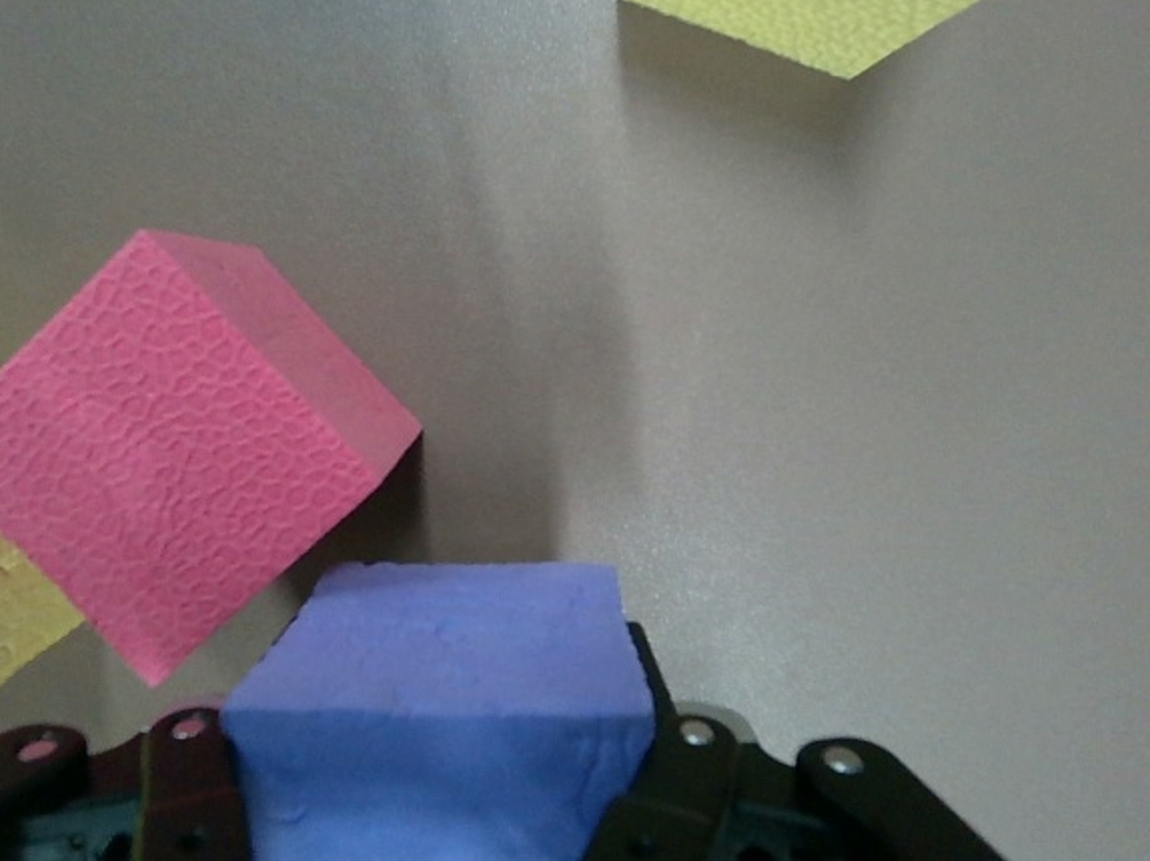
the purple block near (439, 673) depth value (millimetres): 115
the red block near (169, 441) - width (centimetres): 7.6
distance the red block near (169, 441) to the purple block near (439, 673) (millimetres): 62
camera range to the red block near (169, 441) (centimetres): 13.5
